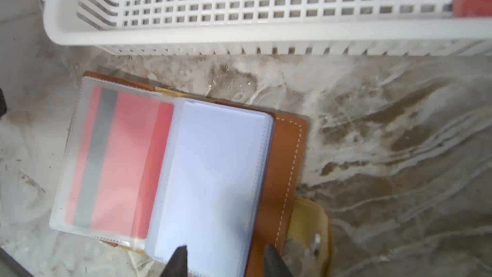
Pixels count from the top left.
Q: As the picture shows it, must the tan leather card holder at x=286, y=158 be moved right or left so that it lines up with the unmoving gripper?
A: Left
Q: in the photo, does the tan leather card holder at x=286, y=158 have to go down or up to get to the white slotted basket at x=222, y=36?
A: Up
